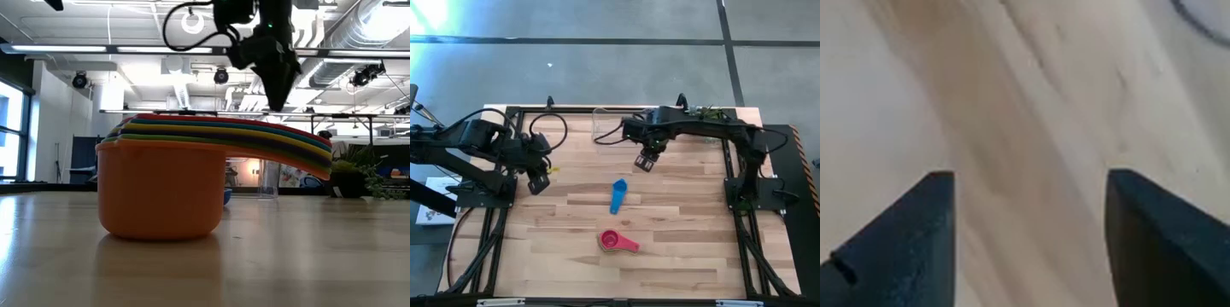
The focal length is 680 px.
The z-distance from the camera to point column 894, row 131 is 265 millimetres.
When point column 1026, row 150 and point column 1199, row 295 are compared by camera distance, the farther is point column 1026, row 150.
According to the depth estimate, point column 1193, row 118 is 291 millimetres from the camera.
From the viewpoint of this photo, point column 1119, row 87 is 279 millimetres away.
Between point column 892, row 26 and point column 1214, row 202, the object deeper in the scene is point column 1214, row 202.
